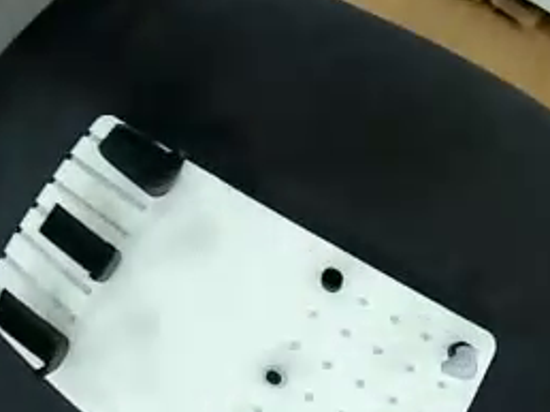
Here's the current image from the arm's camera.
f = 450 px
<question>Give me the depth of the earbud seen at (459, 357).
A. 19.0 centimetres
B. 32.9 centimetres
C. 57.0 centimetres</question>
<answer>A</answer>
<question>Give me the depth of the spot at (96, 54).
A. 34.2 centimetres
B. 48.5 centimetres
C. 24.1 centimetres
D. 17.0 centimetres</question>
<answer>A</answer>
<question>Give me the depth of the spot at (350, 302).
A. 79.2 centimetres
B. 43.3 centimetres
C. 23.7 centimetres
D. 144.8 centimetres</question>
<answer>C</answer>
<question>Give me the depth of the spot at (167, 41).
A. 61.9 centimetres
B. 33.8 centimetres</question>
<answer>B</answer>
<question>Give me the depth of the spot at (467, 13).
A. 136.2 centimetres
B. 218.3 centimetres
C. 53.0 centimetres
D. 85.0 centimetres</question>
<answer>A</answer>
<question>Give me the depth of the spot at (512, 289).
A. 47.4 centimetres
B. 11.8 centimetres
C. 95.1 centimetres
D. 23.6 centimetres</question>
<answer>D</answer>
